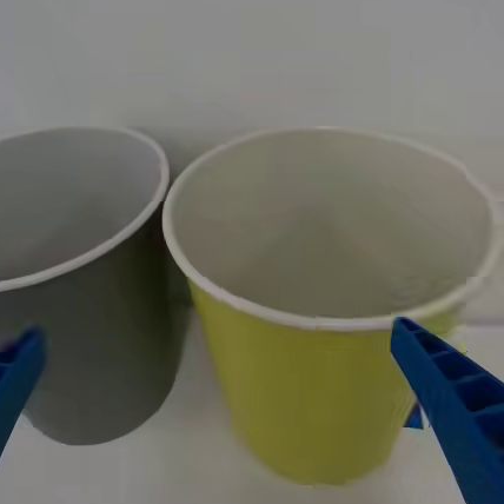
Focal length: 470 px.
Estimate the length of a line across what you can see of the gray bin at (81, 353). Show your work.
True size ~ 27.9 cm
Edges: (44, 131), (70, 444)
Apparent size = sqrt((70 - 44)**2 + (444 - 131)**2) = 314 px
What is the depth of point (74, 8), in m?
0.365
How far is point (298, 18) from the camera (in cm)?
34.1
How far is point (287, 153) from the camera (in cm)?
38.2
